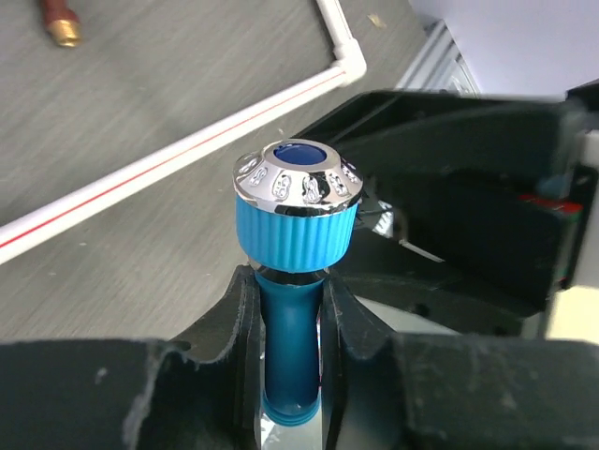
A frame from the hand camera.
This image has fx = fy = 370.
What depth would a depth sensor at the camera report for the point at (x=314, y=203)? -> about 9.6 cm
Tell me the distance between the camera and the point at (x=36, y=97). -> about 31.0 cm
What distance separates the point at (x=236, y=71) from the camera? -> about 41.8 cm
